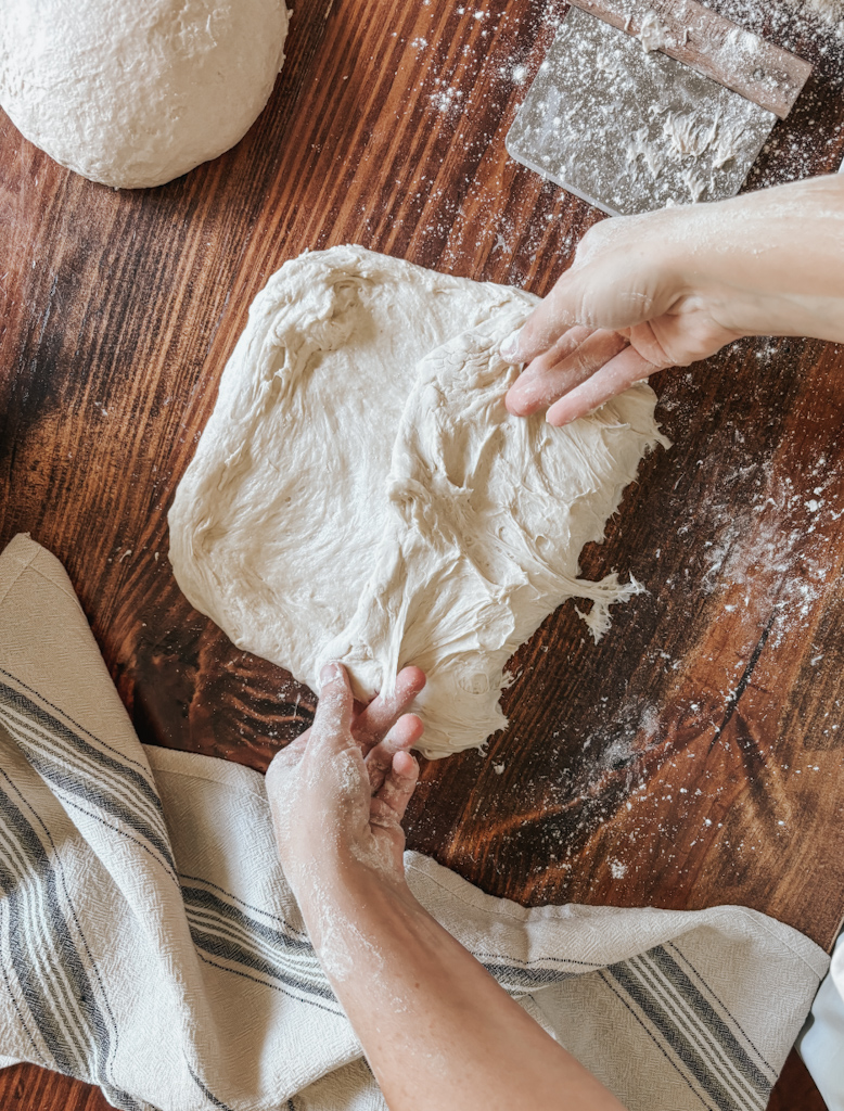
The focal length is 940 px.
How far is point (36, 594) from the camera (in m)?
0.656
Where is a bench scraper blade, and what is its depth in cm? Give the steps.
Pixel: (634, 124)
Opposite edges: (528, 94), (755, 158)
Apparent span = √((755 - 528)² + (158 - 94)²) = 236 px
True span ≈ 15.2 cm
Depth = focal length × true span / apparent span = 940 × 15.2 / 236 = 60.5 cm
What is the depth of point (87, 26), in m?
0.581
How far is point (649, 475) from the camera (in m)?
0.638
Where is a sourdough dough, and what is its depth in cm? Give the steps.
Pixel: (392, 487)
Opposite edges: (277, 273), (503, 723)
Apparent span = √((503 - 277)² + (723 - 273)²) = 504 px
True span ≈ 32.0 cm
Depth = focal length × true span / apparent span = 940 × 32.0 / 504 = 59.7 cm
